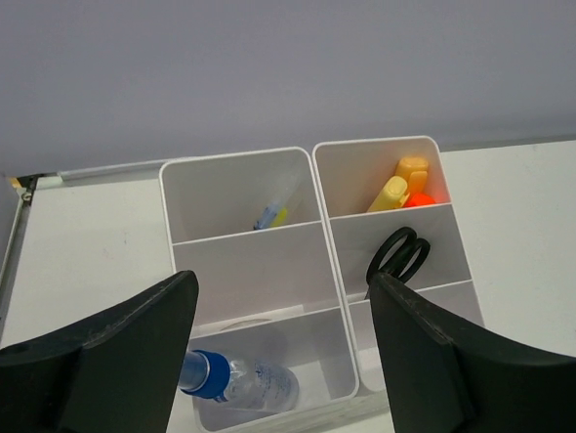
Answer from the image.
<question>Straight-line check: does the white organizer tray at 283,289 lie more than 10 in from the fingertips?</question>
<answer>No.</answer>
<question>The location of the white organizer tray at 283,289: how do I move the scissors at 400,265 there, using the camera's left/right, up/down and forward/back? Give it in inches.</question>
<answer>left by 3.4, then down by 0.7, then forward by 0.2</answer>
